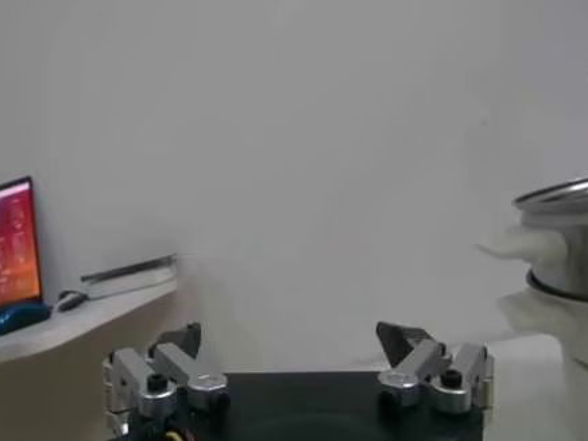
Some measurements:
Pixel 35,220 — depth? 0.724 meters from the camera.
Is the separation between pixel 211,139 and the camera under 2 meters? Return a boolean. True
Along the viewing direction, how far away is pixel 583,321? 0.323 meters, roughly.
